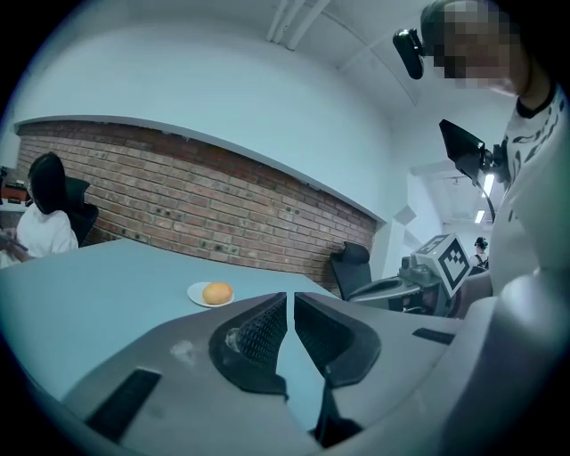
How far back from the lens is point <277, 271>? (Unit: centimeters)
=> 92.9
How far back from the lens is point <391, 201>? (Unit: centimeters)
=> 129.6
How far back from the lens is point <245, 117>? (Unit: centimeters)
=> 64.9
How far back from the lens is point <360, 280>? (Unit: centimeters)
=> 101.8
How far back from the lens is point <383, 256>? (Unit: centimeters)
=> 128.3
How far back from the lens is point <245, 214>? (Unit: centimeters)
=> 82.2
